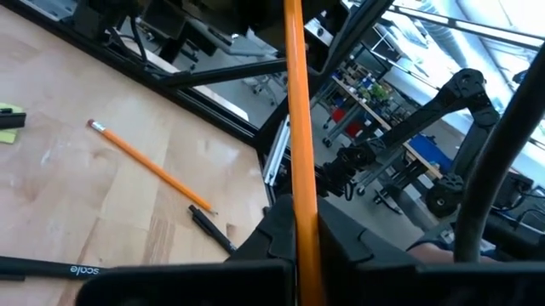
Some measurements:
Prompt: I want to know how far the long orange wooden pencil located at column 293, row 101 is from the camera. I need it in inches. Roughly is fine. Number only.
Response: 4

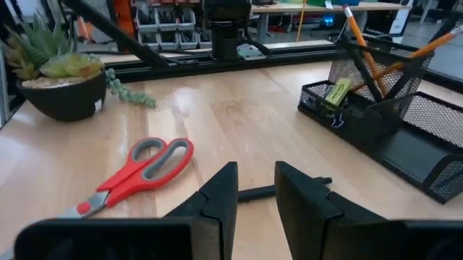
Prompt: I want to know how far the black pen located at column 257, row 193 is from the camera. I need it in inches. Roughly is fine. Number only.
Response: 8

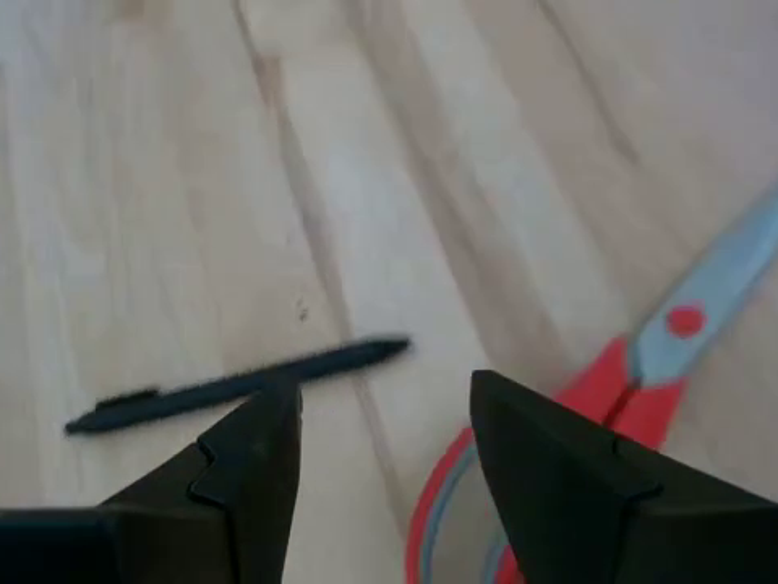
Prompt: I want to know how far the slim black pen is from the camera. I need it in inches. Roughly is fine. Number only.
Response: 8

